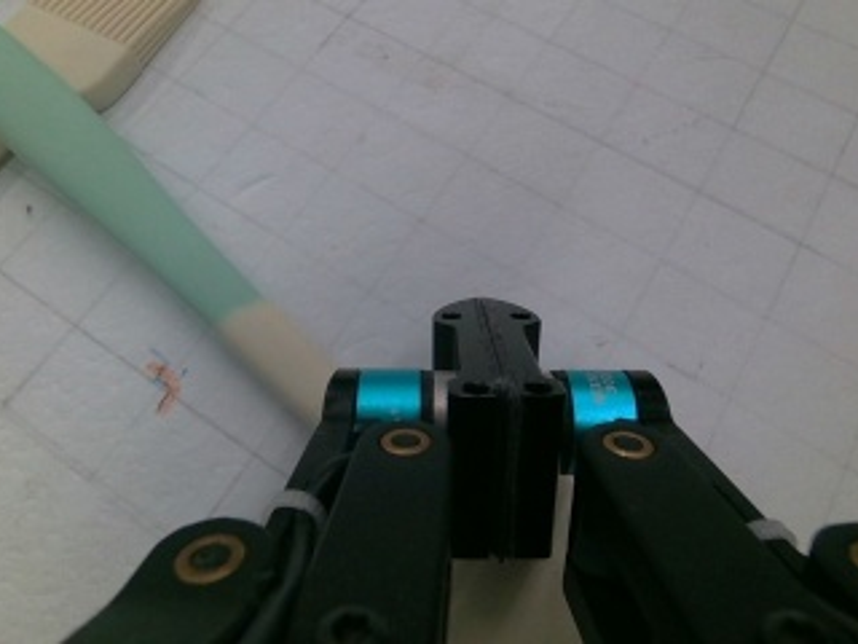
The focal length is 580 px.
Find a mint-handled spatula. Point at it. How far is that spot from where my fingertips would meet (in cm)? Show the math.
Where the fingertips would meet: at (473, 359), depth ≈ 11.4 cm
Mint-handled spatula: at (46, 124), depth ≈ 12.5 cm
Forward = object depth - fingertip depth = 12.5 - 11.4 = 1.1 cm
Right of the fingertips ≈ -9.1 cm
Down from the fingertips ≈ -5.0 cm
Straight-line distance = √(forward² + right² + down²) = √(1.1² + (-9.1)² + (-5.0)²) = 10.4 cm
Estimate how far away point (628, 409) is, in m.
0.074
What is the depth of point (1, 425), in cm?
11.1
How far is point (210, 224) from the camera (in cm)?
12.6
